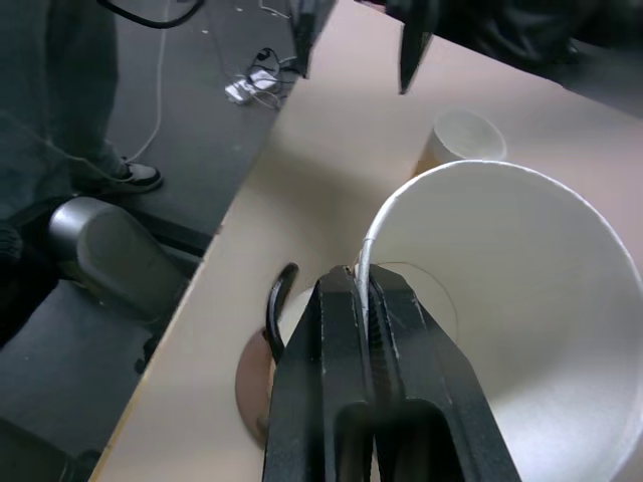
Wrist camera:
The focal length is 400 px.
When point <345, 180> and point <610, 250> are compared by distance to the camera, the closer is point <610, 250>.
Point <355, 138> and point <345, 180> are 7 centimeters apart.
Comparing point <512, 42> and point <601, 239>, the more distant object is point <512, 42>.
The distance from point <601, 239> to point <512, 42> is 115 centimeters.
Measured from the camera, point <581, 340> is 11 centimeters away.
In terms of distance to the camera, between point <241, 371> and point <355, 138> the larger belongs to point <355, 138>.
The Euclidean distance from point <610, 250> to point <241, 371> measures 24 centimeters.
